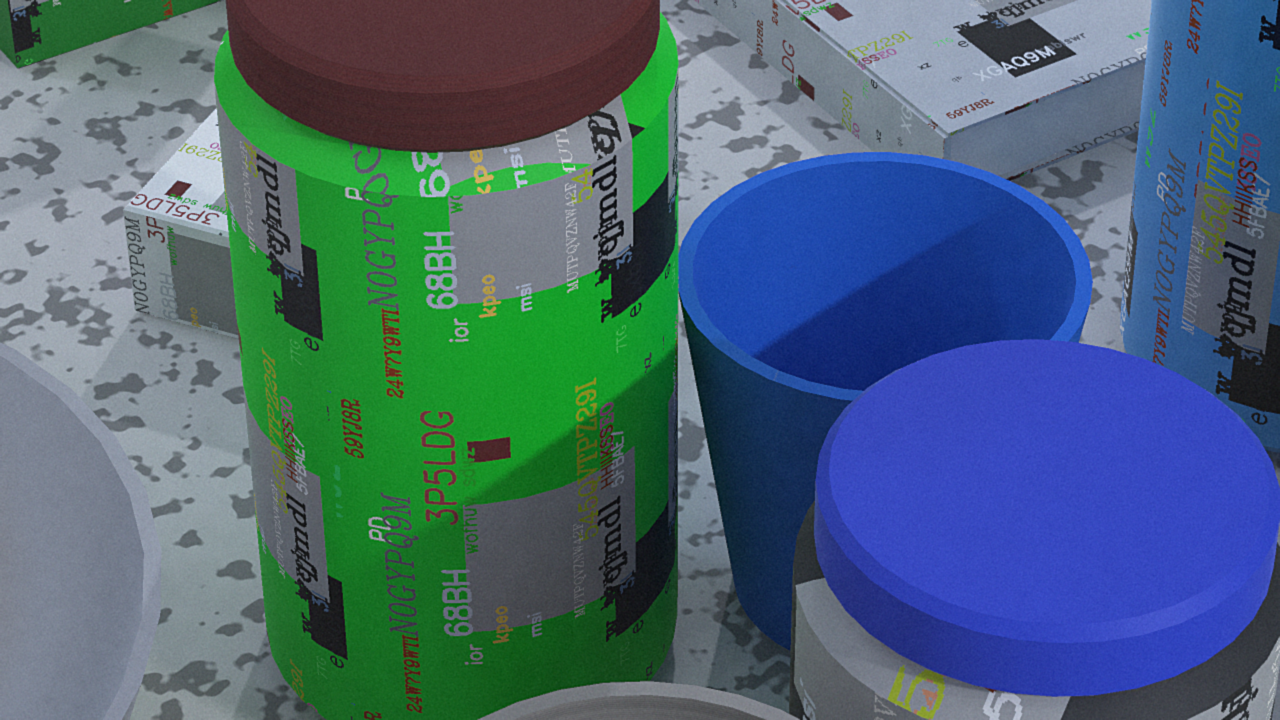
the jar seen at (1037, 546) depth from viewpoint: 547 mm
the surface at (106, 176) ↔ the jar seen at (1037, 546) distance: 325 mm
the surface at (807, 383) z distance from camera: 629 mm
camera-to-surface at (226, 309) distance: 756 mm
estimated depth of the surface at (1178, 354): 724 mm
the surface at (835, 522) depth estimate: 553 mm
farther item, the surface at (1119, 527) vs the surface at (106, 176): the surface at (106, 176)
